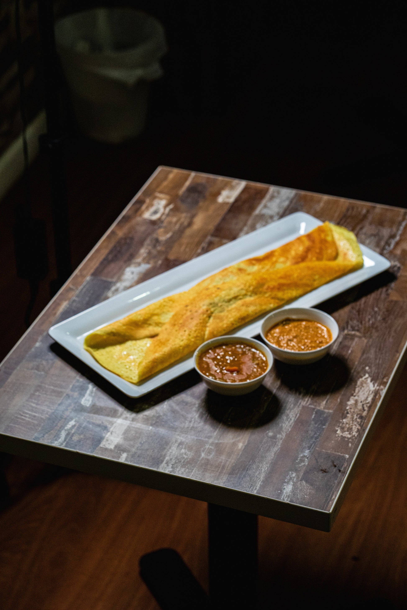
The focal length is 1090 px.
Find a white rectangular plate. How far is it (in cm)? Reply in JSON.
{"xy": [188, 280], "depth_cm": 121.2}
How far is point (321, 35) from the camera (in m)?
2.37
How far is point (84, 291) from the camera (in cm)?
119.8
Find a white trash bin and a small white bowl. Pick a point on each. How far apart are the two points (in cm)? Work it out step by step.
White trash bin: pixel (110, 69), depth ~ 213.3 cm
Small white bowl: pixel (237, 384), depth ~ 103.4 cm
Difference in the image plane ~ 57.7 cm
Depth difference = 213.3 - 103.4 = 109.9 cm
Straight-line distance = sqrt(difference in the image plane**2 + depth difference**2) = sqrt(57.7**2 + 109.9**2) = 124.1 cm
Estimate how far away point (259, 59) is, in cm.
247.1
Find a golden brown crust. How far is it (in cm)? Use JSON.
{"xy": [223, 303], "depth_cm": 114.7}
